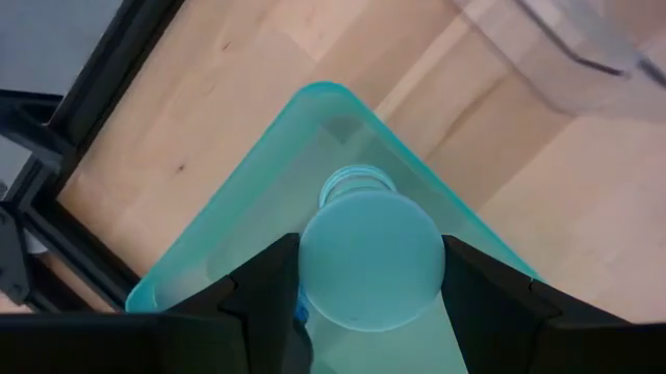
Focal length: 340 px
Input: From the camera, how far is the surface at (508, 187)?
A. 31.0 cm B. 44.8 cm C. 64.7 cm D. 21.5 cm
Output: D. 21.5 cm
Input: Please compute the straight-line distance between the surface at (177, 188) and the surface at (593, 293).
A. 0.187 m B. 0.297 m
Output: B. 0.297 m
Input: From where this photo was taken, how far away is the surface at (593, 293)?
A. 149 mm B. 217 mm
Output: B. 217 mm
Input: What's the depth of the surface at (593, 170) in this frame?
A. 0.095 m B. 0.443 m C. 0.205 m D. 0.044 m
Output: C. 0.205 m
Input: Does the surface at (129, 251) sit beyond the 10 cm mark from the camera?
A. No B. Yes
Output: B. Yes
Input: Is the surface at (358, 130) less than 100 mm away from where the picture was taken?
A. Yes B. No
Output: B. No
